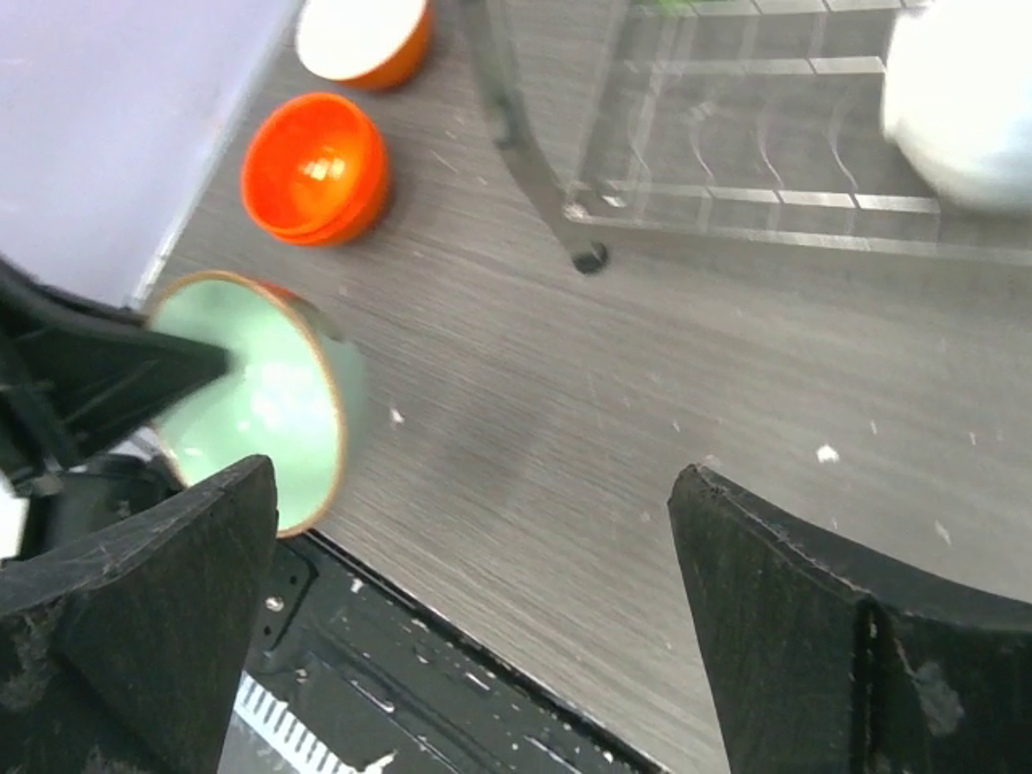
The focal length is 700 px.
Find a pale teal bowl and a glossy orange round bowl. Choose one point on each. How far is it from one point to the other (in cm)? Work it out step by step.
Pale teal bowl: pixel (282, 407), depth: about 33.1 cm
Glossy orange round bowl: pixel (316, 152), depth: about 54.0 cm
Gap across the image: about 19.8 cm
Depth gap = 54.0 - 33.1 = 20.9 cm
Straight-line distance = sqrt(gap across the image^2 + depth gap^2) = sqrt(19.8^2 + 20.9^2) = 28.8 cm
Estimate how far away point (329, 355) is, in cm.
27.1
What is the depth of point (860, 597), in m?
0.077
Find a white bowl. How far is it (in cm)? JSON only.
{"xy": [986, 63], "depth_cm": 26.3}
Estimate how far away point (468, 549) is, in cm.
45.1
